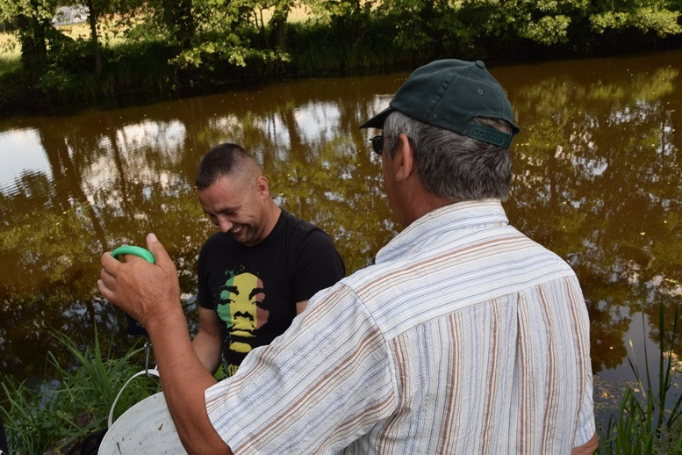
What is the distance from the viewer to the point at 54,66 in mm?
17014

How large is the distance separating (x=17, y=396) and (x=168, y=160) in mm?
7431

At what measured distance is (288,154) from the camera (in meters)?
10.3

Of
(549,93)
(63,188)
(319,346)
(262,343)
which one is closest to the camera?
(319,346)

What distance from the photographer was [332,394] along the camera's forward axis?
1.09m

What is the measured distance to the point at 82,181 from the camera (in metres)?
9.87

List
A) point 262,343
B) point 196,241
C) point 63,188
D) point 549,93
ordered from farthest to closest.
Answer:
point 549,93
point 63,188
point 196,241
point 262,343

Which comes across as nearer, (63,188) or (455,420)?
(455,420)

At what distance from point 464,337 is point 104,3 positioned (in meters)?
18.7

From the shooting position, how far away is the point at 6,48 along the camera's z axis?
16815 mm

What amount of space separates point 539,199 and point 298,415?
708cm

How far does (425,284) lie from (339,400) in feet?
0.85

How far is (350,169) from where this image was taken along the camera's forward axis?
9.07m

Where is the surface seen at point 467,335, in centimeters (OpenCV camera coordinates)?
(23, 20, 113)

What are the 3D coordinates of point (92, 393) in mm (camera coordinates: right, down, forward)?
(-1471, 980, 3544)

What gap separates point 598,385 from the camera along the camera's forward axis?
4.36 meters

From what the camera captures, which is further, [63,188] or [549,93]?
[549,93]

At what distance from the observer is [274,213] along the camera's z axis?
248 centimetres

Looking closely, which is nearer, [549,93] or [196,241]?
[196,241]

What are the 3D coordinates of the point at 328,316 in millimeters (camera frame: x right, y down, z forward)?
(-23, 161, 1106)

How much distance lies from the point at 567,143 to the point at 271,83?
9.95 m

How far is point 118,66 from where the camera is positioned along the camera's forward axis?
57.7 feet

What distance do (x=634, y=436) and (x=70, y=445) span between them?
3079 millimetres
